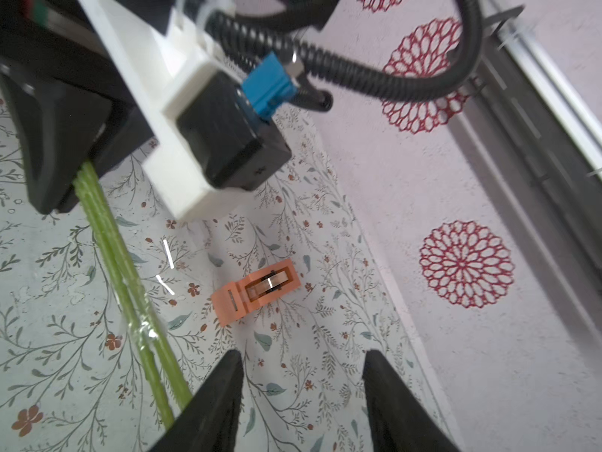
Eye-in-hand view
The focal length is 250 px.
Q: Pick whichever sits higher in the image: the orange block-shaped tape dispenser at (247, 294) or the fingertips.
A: the orange block-shaped tape dispenser at (247, 294)
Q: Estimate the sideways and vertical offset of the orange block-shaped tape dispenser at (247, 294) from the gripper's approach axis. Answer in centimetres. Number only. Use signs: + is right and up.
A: [-8.2, -15.5]
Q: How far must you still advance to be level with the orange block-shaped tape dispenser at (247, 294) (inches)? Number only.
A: 8.3
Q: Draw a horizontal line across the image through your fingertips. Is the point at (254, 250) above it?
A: yes
